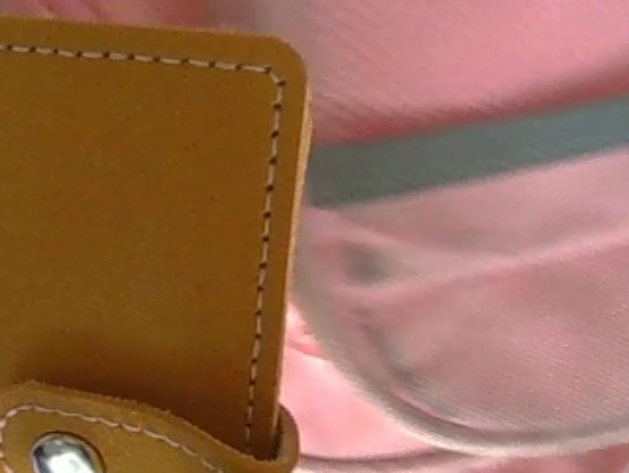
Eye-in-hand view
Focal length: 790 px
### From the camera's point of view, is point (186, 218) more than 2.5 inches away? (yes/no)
yes

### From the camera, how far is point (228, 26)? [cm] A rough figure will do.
11 centimetres

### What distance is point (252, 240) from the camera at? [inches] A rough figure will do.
3 inches

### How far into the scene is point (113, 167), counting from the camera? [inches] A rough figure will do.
3 inches

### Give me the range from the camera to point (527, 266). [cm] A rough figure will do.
13 centimetres

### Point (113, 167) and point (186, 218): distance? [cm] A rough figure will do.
1 centimetre

